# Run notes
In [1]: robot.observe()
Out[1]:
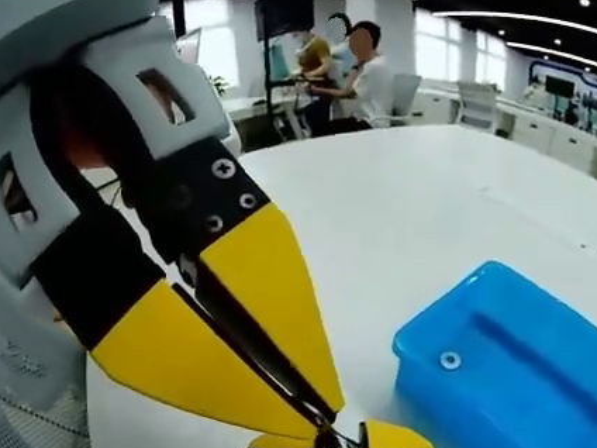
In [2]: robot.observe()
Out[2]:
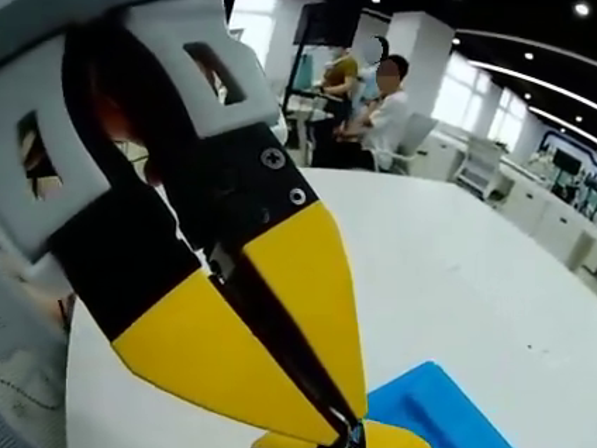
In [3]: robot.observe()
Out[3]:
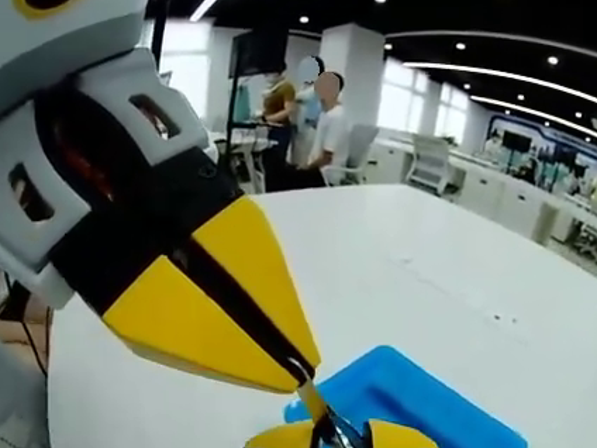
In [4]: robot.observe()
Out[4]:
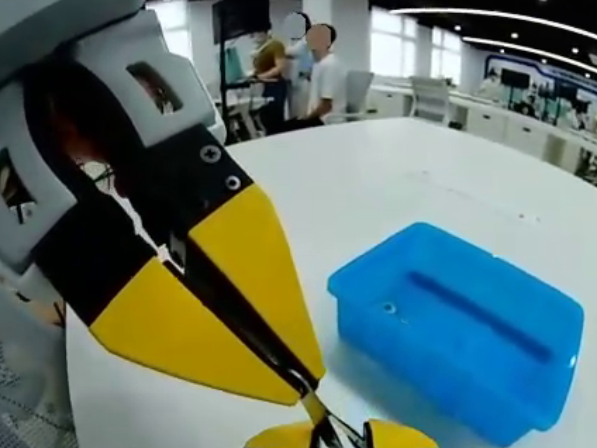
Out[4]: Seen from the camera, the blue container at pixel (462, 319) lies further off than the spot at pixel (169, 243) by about 140 millimeters.
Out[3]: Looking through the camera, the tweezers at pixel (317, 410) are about 78 millimeters away.
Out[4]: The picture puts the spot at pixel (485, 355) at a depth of 177 millimeters.
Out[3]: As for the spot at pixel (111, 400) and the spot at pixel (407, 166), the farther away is the spot at pixel (407, 166).
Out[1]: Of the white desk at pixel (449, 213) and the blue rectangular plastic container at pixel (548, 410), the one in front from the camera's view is the blue rectangular plastic container.
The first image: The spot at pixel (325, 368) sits 57 millimeters from the camera.
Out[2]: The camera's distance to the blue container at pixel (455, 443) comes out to 191 millimeters.
